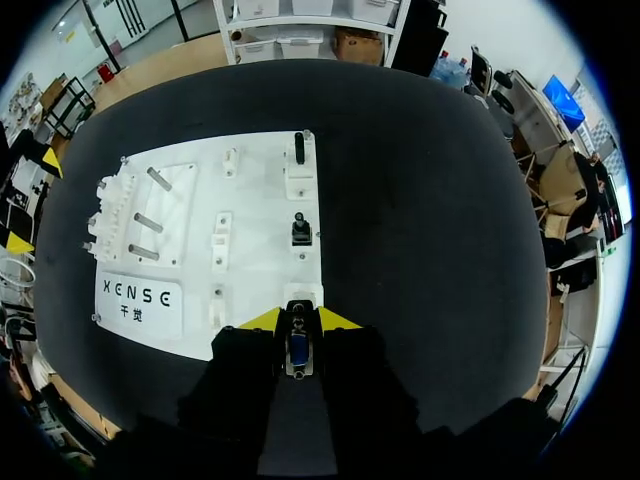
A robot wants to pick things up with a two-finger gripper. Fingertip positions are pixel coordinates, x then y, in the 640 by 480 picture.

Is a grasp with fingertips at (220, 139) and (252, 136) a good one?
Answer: No

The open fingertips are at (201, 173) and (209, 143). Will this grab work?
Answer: No

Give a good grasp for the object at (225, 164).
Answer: [[217, 162], [246, 159]]

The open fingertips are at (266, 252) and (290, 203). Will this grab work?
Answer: No

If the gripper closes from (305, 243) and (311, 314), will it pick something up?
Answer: No

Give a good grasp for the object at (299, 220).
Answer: [[281, 232], [325, 239]]

